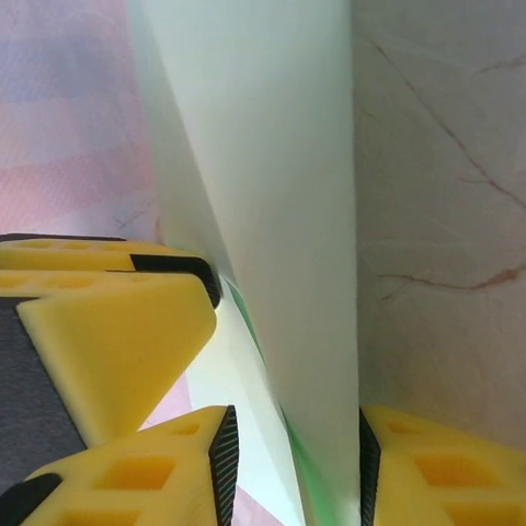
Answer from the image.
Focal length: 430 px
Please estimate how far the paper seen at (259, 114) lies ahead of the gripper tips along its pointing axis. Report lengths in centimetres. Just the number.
2.6
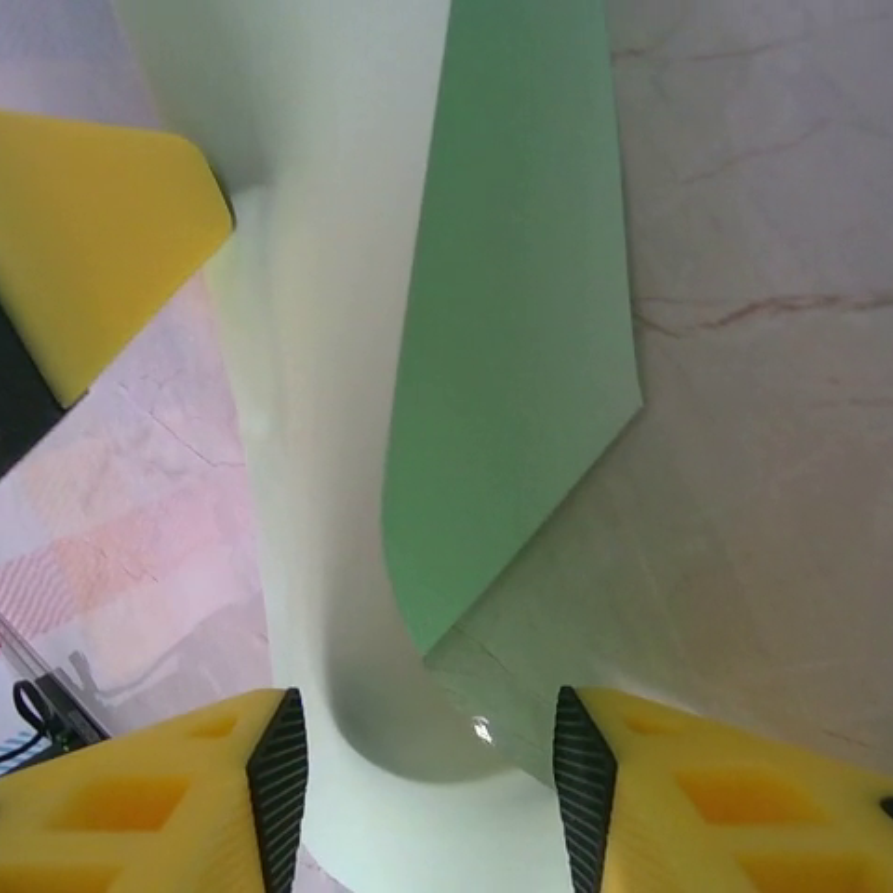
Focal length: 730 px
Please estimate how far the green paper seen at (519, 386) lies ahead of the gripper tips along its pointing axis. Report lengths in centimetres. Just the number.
1.9
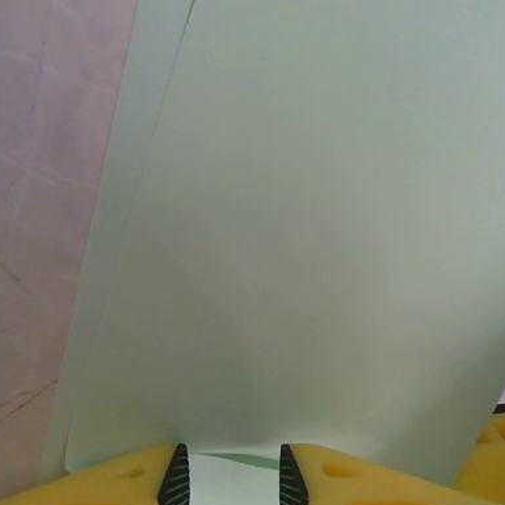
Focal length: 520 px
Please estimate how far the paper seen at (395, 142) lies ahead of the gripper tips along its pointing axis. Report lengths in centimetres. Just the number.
2.9
